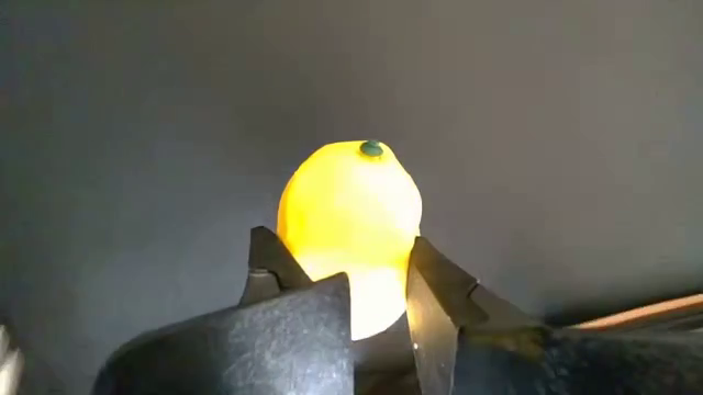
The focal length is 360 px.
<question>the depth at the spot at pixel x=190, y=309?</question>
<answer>About 21.9 centimetres</answer>
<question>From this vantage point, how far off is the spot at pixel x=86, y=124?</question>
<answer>About 18.0 centimetres</answer>
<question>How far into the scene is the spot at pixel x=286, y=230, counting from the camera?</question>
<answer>About 10.0 centimetres</answer>
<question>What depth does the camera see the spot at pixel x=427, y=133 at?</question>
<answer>About 18.7 centimetres</answer>
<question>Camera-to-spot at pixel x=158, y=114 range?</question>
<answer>About 18.0 centimetres</answer>
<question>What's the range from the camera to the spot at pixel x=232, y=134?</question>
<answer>About 18.4 centimetres</answer>
